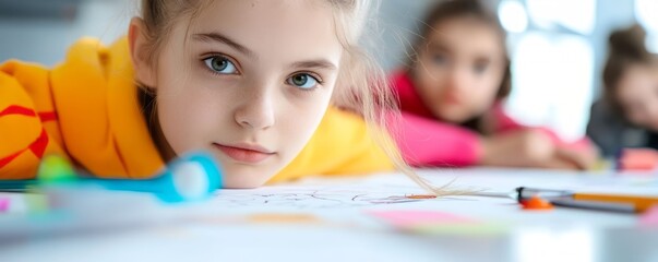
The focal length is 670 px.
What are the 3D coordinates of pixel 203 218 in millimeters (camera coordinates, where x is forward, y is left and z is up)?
(348, 65, -46)

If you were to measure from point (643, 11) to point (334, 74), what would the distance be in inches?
78.2

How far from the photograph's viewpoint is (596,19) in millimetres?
2207

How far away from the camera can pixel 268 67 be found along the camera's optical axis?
0.51 meters

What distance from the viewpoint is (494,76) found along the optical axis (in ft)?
4.67

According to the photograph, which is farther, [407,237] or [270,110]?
[270,110]

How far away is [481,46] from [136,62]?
904 mm

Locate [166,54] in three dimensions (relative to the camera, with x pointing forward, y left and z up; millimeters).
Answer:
(574, 140, 66)

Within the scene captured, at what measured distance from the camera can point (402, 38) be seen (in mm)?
659

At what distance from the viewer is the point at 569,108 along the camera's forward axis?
2236mm

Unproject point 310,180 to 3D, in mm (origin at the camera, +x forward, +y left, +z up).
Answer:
(766, 21, -57)

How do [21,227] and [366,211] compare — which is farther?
[366,211]

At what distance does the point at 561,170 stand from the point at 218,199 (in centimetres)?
80

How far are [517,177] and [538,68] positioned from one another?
57.4 inches

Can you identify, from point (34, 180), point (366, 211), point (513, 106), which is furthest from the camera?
point (513, 106)

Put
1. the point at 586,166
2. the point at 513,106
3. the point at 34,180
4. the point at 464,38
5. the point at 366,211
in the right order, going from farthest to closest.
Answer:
the point at 513,106
the point at 464,38
the point at 586,166
the point at 34,180
the point at 366,211

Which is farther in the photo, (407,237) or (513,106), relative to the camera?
(513,106)

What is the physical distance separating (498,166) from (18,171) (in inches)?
34.5

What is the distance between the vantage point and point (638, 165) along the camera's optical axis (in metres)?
1.17

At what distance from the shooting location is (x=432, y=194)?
54 centimetres

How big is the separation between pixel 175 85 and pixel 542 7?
1.87m

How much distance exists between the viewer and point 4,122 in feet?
1.81

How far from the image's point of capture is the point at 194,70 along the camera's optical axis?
55 cm
